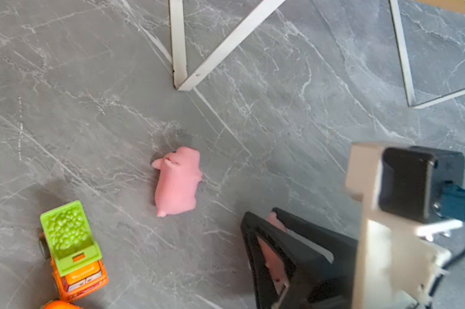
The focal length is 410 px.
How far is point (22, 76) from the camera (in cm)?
28.2
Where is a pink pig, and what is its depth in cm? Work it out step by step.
Pixel: (179, 180)
Opposite edges: (175, 151), (180, 212)
Size in pixels = √((180 - 175)² + (212 - 151)²) = 61 px
Actual size ≈ 4.0 cm
Depth = focal length · actual size / size in pixels = 410 · 4.0 / 61 = 26.9 cm
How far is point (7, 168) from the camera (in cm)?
26.3
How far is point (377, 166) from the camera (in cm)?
20.2
